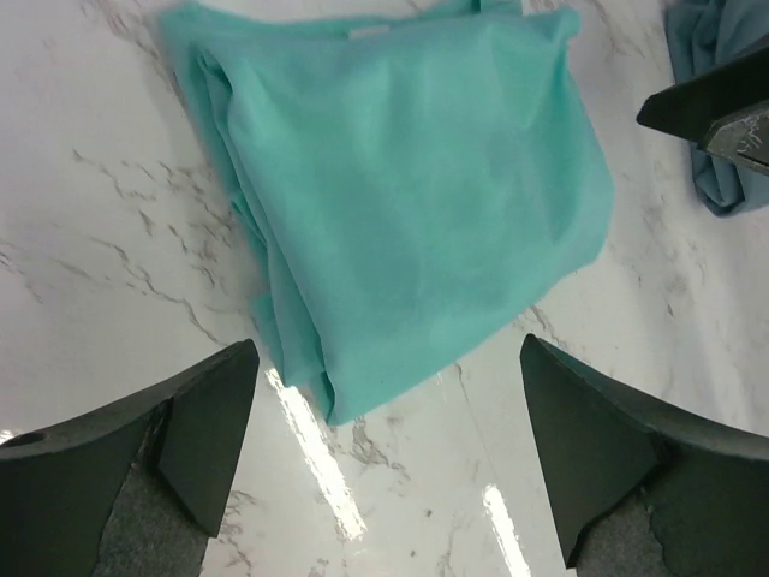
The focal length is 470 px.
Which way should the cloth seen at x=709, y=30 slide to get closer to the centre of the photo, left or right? left
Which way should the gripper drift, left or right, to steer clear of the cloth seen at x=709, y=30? left
